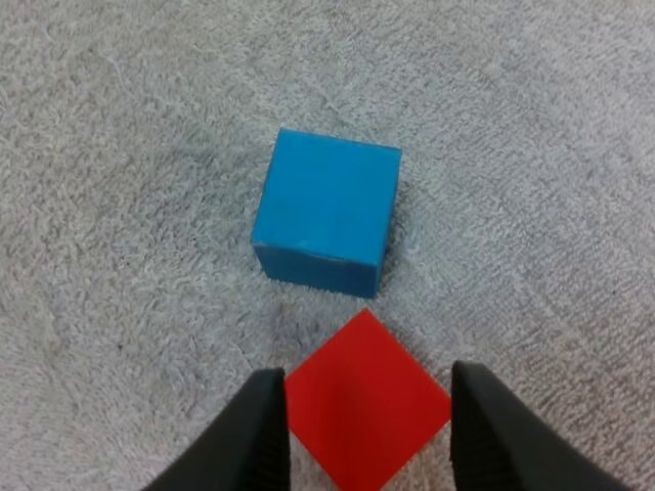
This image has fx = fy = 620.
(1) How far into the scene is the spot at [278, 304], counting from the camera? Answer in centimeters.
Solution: It's roughly 21.3 cm from the lens.
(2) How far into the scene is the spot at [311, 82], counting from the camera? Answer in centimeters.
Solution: It's roughly 23.9 cm from the lens.
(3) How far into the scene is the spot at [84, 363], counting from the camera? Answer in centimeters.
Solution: It's roughly 20.9 cm from the lens.
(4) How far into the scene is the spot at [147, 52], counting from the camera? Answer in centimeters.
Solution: It's roughly 24.3 cm from the lens.
